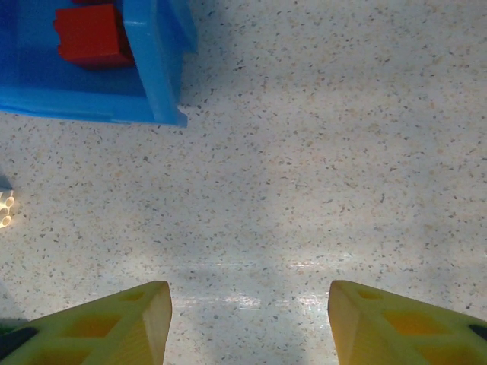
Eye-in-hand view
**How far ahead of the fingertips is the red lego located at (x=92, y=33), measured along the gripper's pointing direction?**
14.9 centimeters

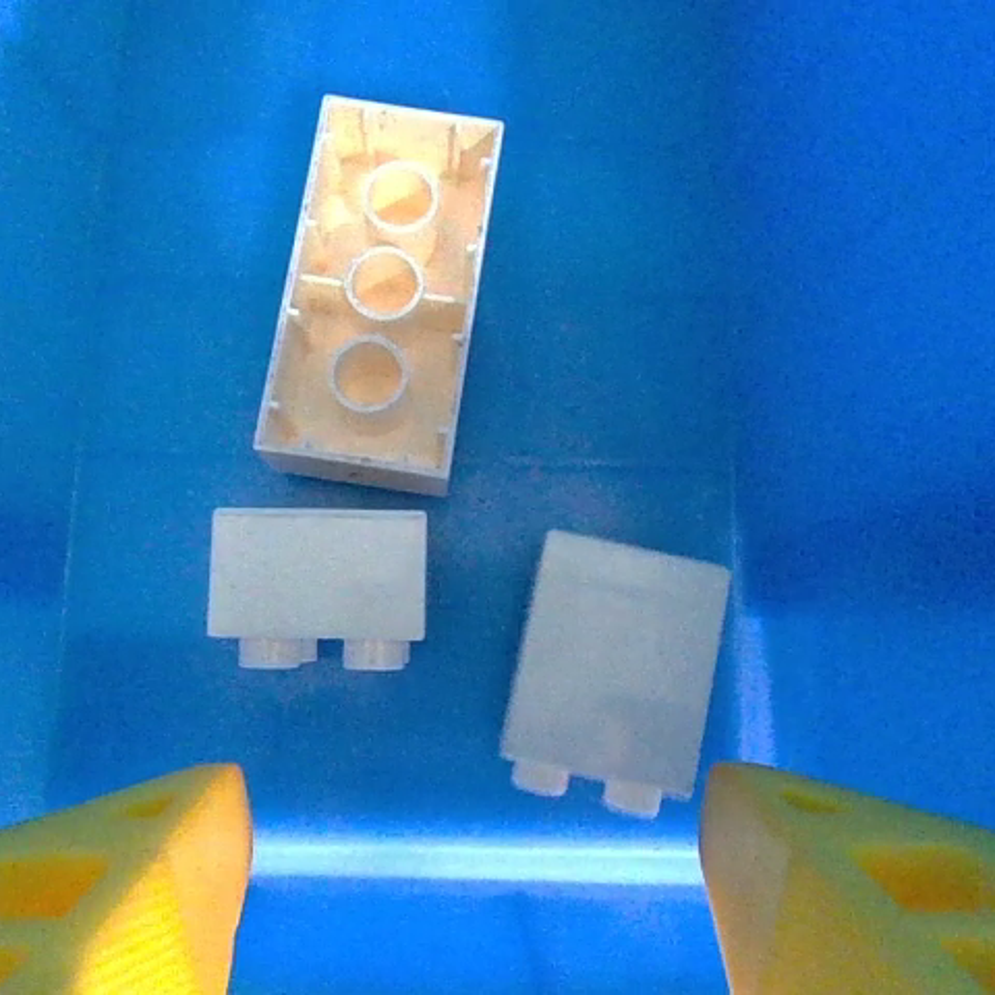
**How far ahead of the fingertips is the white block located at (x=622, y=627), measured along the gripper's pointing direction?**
4.2 centimeters

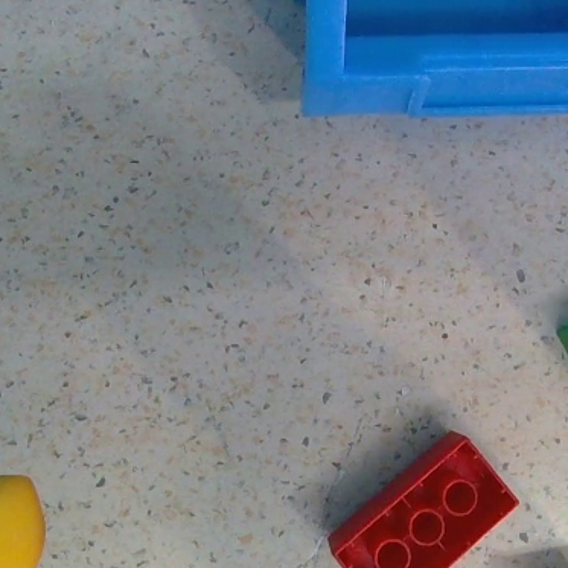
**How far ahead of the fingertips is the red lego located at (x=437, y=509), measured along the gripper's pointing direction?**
9.1 centimeters

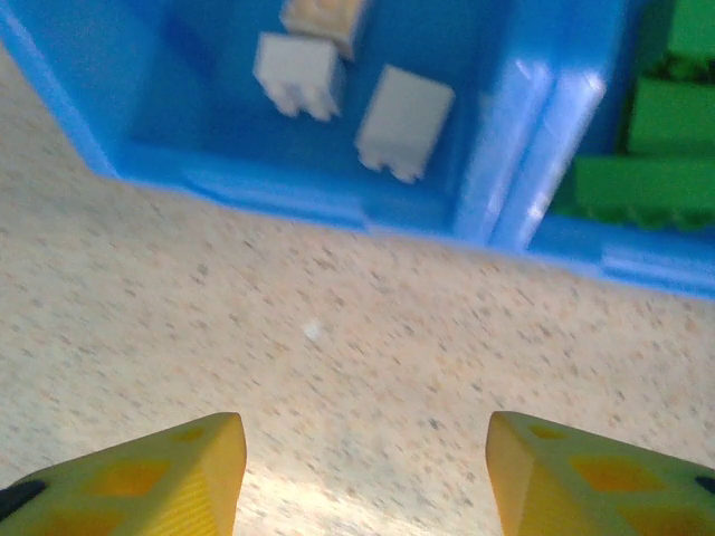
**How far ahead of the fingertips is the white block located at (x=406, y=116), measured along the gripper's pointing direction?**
13.3 centimeters

